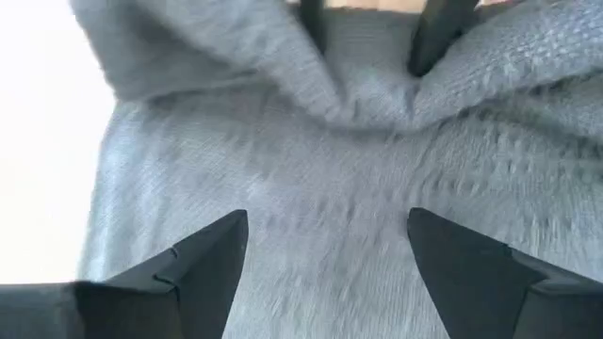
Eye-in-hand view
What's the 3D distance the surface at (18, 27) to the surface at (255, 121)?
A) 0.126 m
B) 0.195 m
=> A
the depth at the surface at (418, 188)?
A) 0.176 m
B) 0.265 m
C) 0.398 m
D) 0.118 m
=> D
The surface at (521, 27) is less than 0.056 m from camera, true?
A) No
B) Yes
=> A
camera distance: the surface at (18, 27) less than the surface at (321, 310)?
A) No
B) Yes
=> A
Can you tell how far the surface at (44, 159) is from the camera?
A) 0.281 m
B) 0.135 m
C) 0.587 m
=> B
